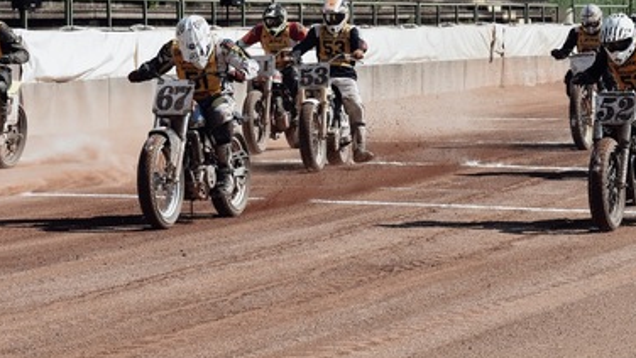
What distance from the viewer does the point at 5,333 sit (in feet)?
35.8

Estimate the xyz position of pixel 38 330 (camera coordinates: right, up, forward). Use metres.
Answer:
(-1.60, -0.86, 11.03)

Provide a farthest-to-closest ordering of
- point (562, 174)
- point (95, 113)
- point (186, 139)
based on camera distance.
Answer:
1. point (95, 113)
2. point (562, 174)
3. point (186, 139)

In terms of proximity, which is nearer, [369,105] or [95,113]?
[95,113]

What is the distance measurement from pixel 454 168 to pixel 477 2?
92.5 ft

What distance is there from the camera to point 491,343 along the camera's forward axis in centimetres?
1072

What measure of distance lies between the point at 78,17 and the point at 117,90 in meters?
5.00

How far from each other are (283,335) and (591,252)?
427 cm

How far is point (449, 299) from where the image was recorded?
1226 cm

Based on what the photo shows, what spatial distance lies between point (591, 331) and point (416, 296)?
1588 millimetres

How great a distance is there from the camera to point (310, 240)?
15121 mm

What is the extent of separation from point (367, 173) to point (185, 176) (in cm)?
507

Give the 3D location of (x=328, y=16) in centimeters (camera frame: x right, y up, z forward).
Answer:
(13, 189, 2220)

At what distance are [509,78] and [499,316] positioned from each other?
30.6 metres

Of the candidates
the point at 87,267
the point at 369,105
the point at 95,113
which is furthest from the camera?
the point at 369,105

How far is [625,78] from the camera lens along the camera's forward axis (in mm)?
16390

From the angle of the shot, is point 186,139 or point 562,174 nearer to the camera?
point 186,139

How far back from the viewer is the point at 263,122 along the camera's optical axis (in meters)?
23.3

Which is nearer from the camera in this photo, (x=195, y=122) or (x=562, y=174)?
(x=195, y=122)

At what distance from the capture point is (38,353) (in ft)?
33.8

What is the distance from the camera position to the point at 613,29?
16200mm

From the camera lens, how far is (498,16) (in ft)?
166

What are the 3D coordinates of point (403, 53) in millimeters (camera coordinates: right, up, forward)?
(1628, 2402, 36571)
